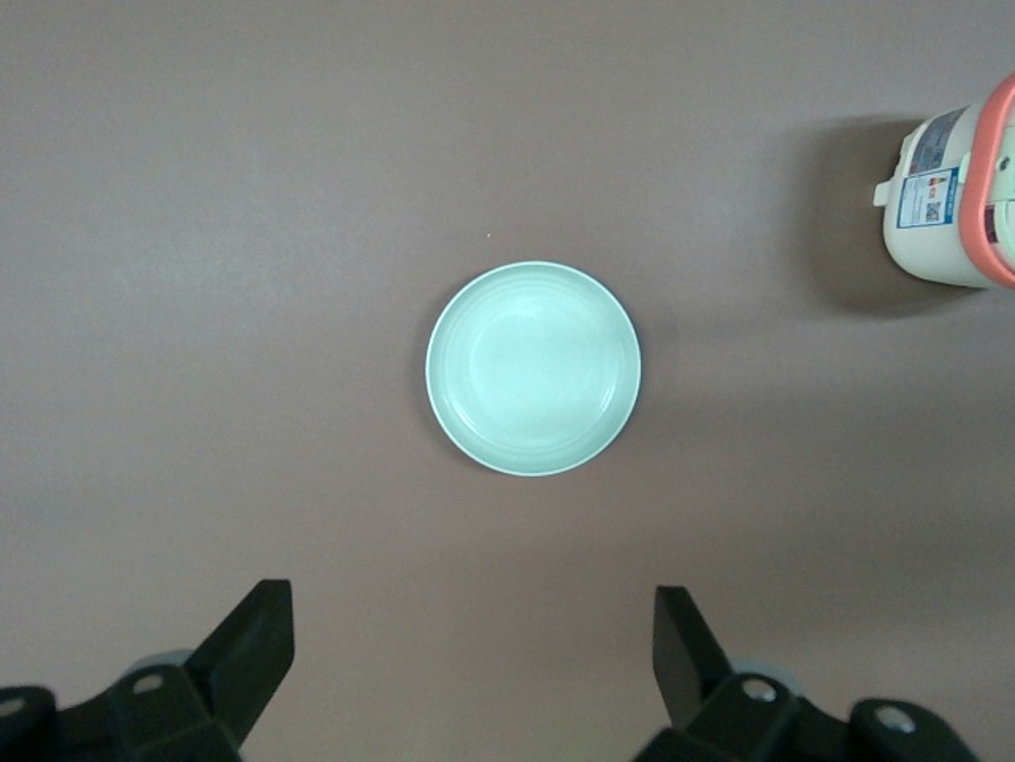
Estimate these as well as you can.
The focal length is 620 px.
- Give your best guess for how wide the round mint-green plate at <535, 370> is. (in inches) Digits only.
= 7.4
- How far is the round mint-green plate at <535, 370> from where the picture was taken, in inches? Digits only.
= 21.5
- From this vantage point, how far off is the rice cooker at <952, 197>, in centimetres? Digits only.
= 43.5
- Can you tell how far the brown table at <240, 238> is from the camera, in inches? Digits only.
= 20.6
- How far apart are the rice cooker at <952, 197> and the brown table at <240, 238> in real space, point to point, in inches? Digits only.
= 21.7
